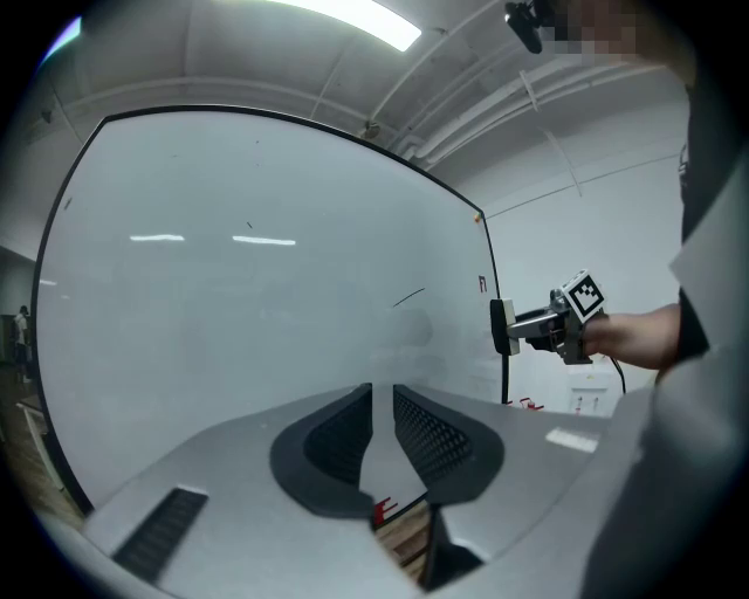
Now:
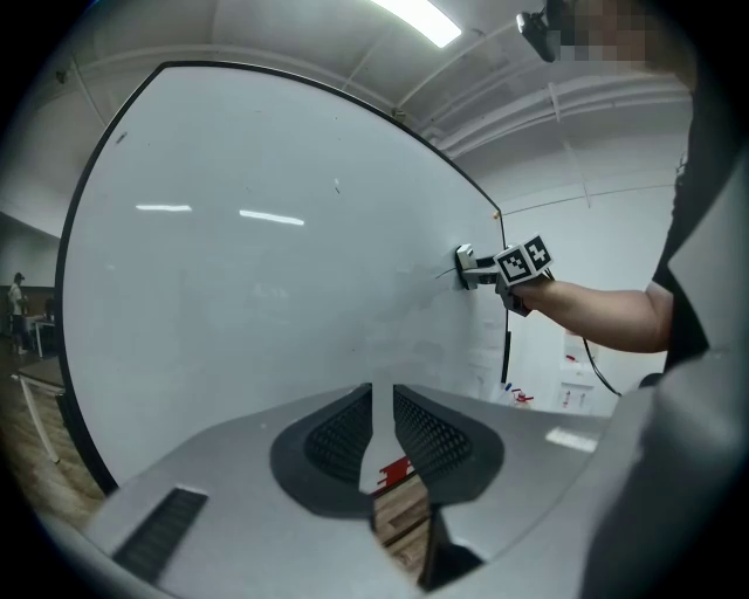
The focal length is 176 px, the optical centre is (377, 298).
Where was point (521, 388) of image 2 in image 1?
[530, 397]
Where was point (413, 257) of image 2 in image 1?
[356, 288]
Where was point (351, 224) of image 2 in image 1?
[266, 261]
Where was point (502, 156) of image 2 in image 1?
[483, 156]
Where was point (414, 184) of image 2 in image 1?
[358, 198]
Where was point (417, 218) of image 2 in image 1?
[360, 238]
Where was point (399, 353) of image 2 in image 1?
hidden
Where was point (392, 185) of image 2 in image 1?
[325, 204]
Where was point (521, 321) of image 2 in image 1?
hidden
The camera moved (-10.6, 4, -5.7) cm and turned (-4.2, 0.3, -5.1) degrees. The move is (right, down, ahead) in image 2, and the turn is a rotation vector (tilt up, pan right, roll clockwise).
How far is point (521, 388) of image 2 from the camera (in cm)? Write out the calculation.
Same point in image 1: (530, 397)
Lens distortion: too large to triangulate
Depth ≈ 118.8 cm
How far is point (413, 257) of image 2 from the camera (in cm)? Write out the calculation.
Same point in image 1: (356, 288)
Lens distortion: small
Corrected for the turn = (356, 288) rotated by (4.2, -0.3, 5.1) degrees = (356, 273)
Disparity in x = 356 - 413 = -57 px
Pixels from centre = 356 - 377 = -21 px
Depth = (focal length * move right - pixels from centre * move ahead) / disparity = (176 * (-10.6) - (-21) * (-5.7)) / (-57) = (-1865.6 - 119.7) / (-57) = -1985.3 / (-57) = 34.8 cm
